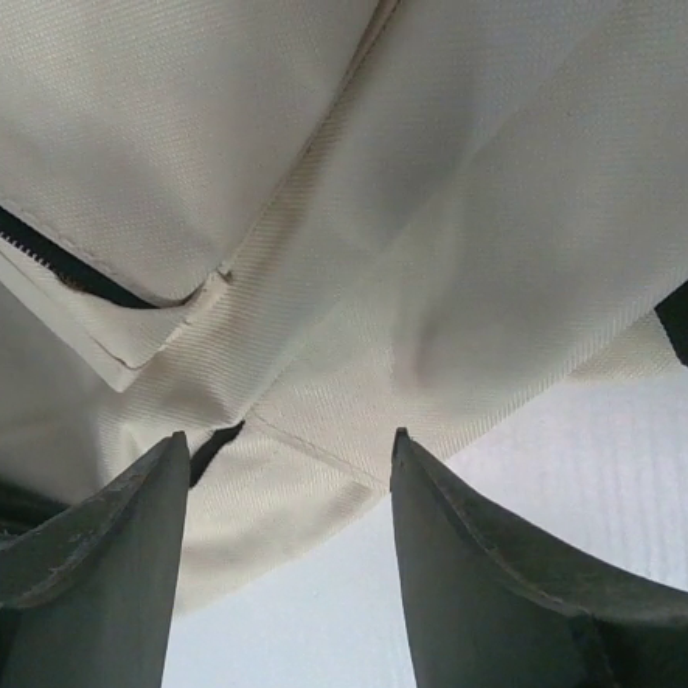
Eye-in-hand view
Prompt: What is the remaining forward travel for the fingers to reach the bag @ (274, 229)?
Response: 1.6 in

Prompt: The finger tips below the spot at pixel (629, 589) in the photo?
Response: no

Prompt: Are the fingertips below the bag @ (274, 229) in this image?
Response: yes

